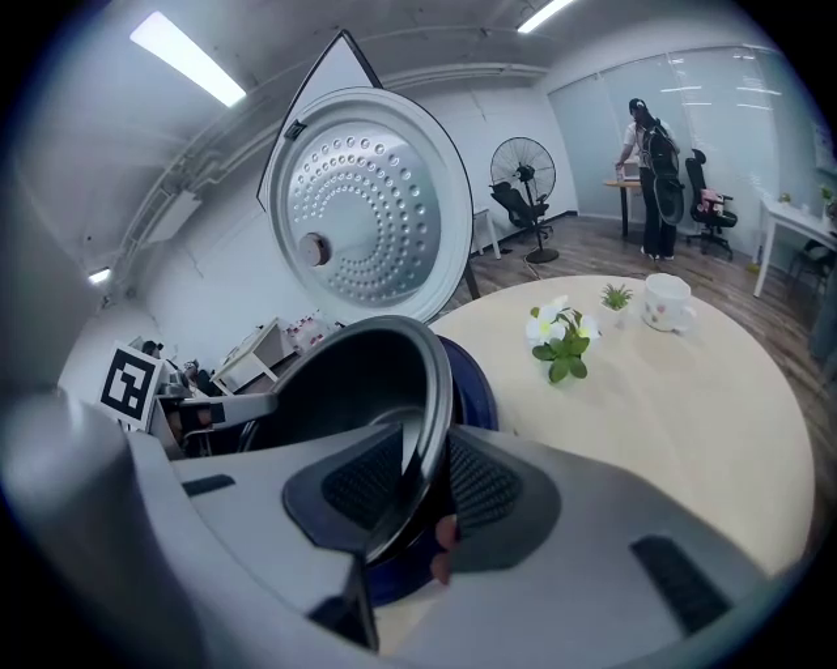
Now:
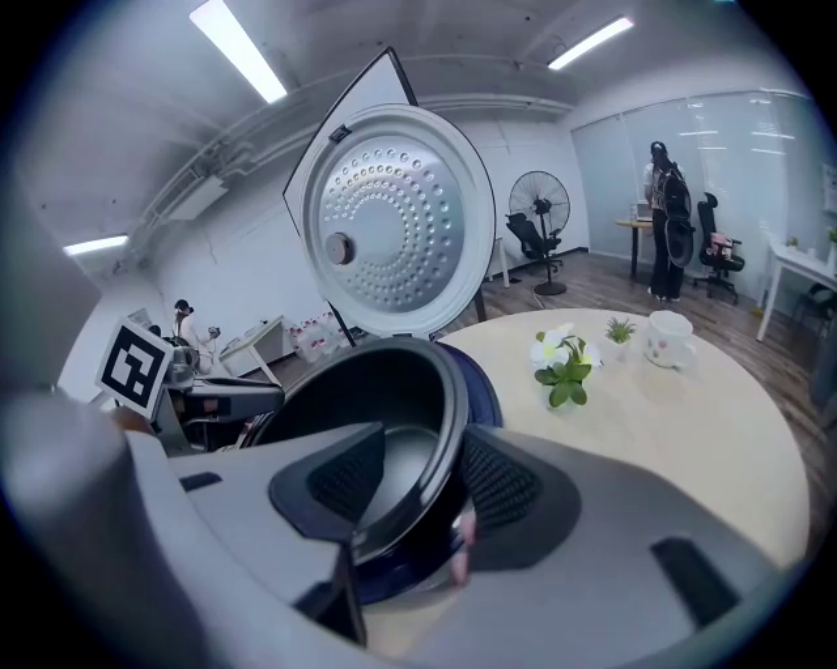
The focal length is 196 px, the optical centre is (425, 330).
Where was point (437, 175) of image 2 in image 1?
[403, 158]
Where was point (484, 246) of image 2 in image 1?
[463, 227]
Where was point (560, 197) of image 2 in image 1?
[544, 162]
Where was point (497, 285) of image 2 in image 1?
[488, 257]
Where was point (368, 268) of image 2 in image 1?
[346, 265]
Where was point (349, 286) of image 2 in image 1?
[331, 286]
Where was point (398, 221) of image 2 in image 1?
[369, 212]
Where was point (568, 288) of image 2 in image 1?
[560, 253]
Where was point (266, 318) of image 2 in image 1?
[261, 323]
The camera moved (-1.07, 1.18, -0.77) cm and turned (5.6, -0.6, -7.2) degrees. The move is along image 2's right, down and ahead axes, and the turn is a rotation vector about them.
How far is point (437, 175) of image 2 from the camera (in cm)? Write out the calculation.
Same point in image 1: (403, 158)
Lens distortion: too large to triangulate
Depth by eye ~ 15.5 cm
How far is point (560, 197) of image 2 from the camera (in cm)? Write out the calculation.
Same point in image 1: (544, 162)
Lens distortion: too large to triangulate
Depth by eye ~ 167.2 cm
